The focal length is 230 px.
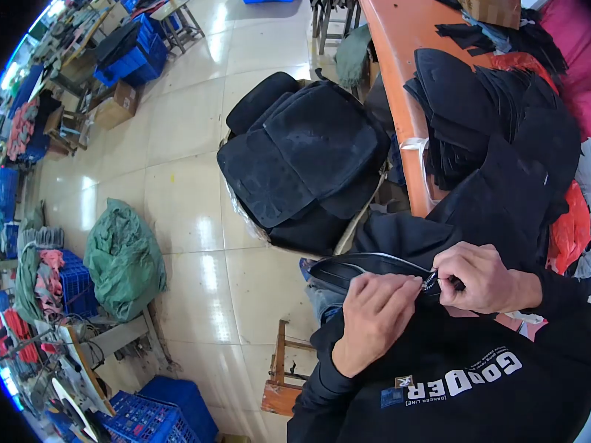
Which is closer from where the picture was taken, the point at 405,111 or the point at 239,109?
the point at 405,111

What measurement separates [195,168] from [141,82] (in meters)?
0.996

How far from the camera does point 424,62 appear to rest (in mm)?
421

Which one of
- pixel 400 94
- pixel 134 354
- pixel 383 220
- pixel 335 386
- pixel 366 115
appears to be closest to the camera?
pixel 335 386

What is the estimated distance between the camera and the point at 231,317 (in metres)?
1.232

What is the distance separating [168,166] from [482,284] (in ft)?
5.210

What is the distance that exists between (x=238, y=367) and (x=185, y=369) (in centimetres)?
42.6

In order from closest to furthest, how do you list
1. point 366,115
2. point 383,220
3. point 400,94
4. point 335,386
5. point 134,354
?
point 335,386
point 383,220
point 400,94
point 366,115
point 134,354

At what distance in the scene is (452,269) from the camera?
0.626 ft

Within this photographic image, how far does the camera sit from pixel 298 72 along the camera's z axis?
4.299 ft

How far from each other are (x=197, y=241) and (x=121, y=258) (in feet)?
1.595

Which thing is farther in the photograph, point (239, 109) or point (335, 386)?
point (239, 109)

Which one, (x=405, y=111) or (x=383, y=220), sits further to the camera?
(x=405, y=111)

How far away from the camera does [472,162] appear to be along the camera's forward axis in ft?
1.335

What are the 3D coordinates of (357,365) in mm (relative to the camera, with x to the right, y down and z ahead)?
(75, 181, 236)

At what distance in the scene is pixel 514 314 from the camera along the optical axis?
0.229 m

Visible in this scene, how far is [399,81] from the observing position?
51.0cm

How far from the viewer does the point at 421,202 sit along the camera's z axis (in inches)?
19.80

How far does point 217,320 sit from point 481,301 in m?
1.348

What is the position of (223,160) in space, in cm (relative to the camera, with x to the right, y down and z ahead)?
(-21.6, -18.0, 63.4)

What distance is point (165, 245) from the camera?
127.1 centimetres

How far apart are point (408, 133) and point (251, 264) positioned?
1.009 metres

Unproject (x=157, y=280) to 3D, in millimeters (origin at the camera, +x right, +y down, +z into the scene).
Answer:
(-879, 357, 1210)
